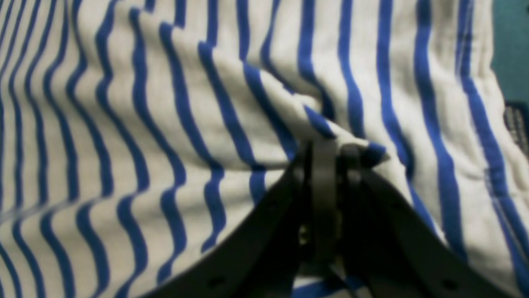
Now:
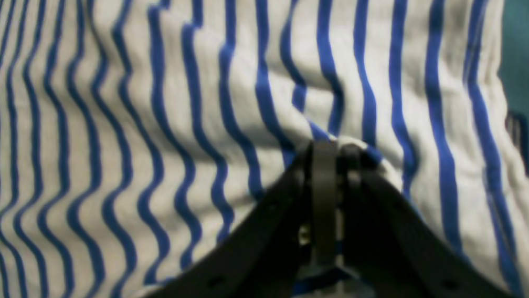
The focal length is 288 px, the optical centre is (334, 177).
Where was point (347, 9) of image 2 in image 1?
[330, 8]
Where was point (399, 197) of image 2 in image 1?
on the gripper
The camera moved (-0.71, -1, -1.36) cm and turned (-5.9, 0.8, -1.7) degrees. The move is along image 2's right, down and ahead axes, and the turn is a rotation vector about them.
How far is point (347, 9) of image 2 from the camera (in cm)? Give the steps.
Same point in image 1: (330, 8)
Lens distortion: small
Without the rotation = (330, 8) rotated by (5.9, -0.8, 1.7) degrees = (331, -35)
Disparity in y = -35 - 9 = -44 px
Pixels from centre = -35 - 177 = -212 px
Depth = (focal length × move down - pixels from centre × move ahead) / disparity = (288 × (-1) - (-212) × (-1.36)) / (-44) = (-288 - 288.32) / (-44) = -576.32 / (-44) = 13.1 cm
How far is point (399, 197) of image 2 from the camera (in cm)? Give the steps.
Same point in image 1: it moves with the camera, so can't triangulate
Depth by eye ≈ 8.6 cm
